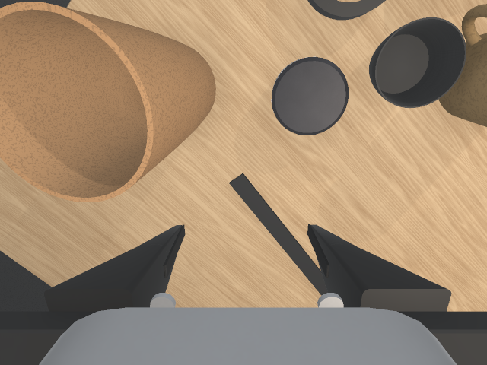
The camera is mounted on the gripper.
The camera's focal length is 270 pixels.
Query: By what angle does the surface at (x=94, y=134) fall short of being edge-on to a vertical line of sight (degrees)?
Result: 1 deg.
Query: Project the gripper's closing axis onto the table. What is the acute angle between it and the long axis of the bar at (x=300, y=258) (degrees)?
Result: 53 deg.
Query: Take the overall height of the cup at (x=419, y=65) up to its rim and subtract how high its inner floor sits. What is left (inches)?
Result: 1.9 in.
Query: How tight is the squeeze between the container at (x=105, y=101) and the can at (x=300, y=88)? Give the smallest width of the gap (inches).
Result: 2.7 in.
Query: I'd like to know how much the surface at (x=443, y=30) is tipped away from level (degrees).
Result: 82 deg.
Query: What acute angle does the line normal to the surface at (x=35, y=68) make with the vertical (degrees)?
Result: 90 deg.
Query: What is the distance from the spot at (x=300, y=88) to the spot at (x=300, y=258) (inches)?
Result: 10.1 in.
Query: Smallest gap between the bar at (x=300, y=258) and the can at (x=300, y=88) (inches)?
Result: 3.5 in.
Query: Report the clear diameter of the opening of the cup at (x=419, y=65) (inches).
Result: 3.0 in.
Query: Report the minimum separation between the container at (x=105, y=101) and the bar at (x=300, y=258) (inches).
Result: 3.6 in.
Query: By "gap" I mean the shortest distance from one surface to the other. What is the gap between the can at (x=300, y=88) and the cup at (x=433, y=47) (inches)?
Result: 0.9 in.
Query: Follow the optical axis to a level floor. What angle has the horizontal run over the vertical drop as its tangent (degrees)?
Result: 25 deg.
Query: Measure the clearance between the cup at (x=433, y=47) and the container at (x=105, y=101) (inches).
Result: 6.6 in.
